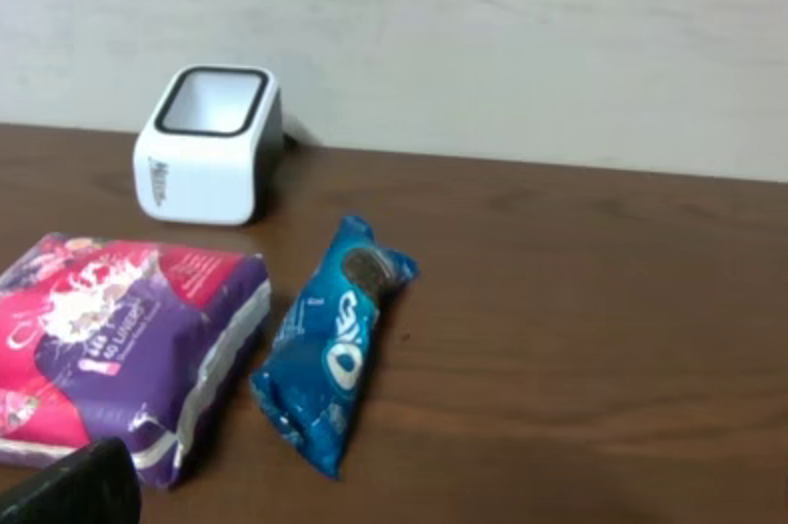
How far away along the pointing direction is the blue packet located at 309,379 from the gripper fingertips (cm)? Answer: 17.7 cm.
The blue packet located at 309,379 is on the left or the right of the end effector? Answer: Left.
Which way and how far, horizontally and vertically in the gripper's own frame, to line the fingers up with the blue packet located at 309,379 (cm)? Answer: 6.7 cm to the left; 10.6 cm down.
